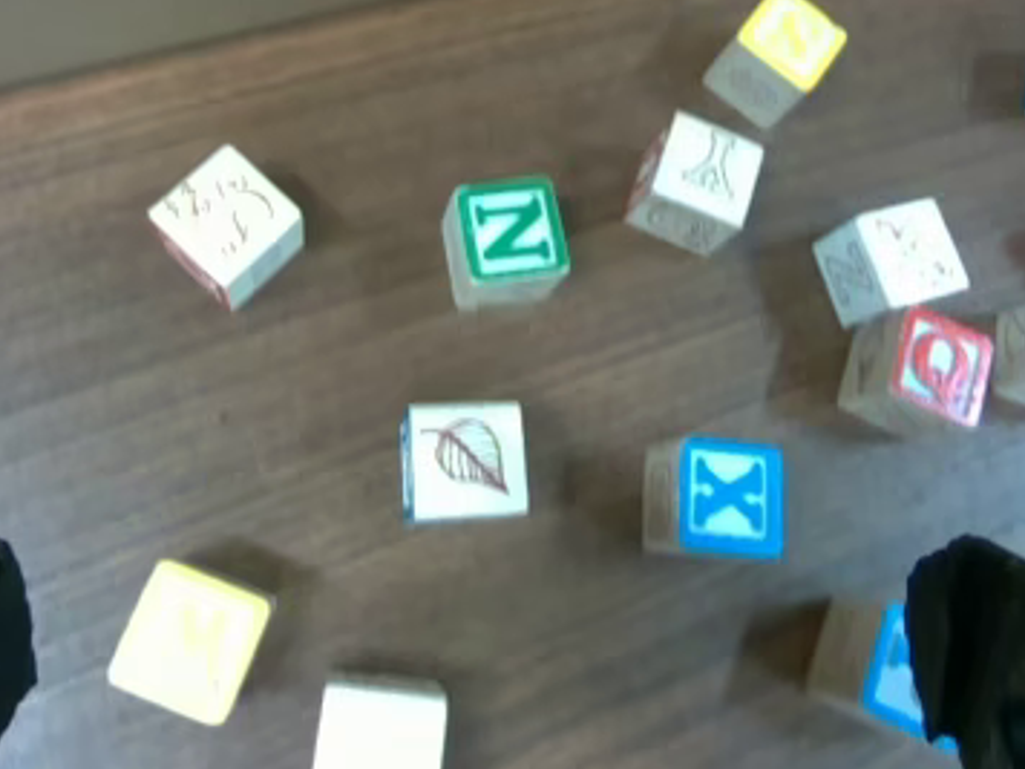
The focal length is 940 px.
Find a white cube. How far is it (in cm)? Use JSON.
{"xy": [226, 220], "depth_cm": 25.6}
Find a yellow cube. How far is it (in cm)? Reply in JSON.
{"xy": [200, 617], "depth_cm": 22.5}
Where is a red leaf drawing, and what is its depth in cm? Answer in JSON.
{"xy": [467, 453], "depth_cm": 24.6}
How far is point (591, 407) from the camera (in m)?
0.29
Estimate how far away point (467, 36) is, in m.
0.32
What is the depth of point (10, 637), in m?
0.09
